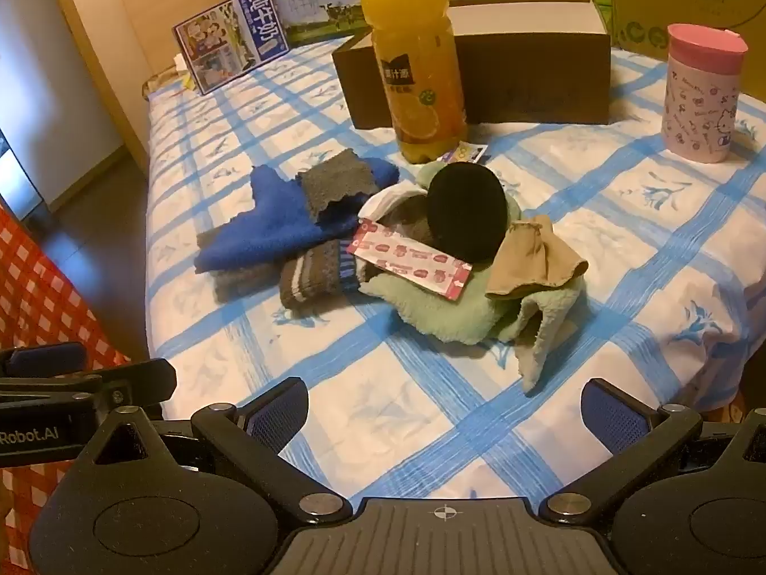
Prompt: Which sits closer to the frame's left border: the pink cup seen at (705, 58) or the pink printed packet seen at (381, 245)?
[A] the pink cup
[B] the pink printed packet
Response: B

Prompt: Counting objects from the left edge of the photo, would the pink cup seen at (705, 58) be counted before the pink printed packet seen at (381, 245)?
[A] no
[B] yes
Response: A

